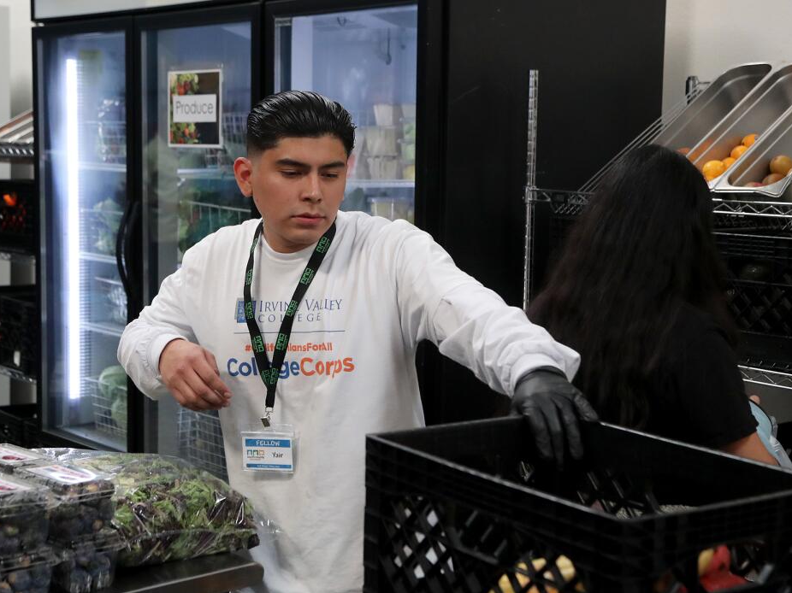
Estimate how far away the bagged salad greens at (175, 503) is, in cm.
198.8
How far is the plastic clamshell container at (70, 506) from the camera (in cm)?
179.5
